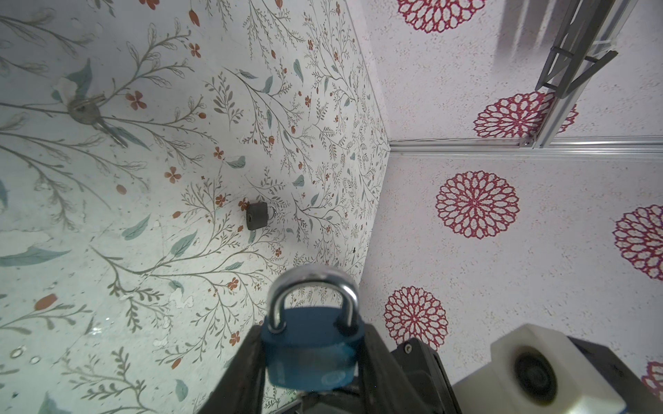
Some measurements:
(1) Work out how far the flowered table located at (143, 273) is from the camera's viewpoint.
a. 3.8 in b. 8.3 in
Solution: b.
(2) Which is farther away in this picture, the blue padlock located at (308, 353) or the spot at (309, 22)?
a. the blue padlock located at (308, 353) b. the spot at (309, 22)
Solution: b.
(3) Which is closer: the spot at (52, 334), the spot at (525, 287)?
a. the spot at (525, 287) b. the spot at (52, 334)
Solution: b.
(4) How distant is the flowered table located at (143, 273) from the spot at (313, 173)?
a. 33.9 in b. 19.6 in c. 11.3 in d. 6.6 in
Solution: c.
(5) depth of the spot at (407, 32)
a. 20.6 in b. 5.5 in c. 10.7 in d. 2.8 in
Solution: a.
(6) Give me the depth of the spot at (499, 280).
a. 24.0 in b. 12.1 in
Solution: a.
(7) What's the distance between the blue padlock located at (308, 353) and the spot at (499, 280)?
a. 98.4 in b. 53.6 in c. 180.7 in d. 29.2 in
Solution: d.
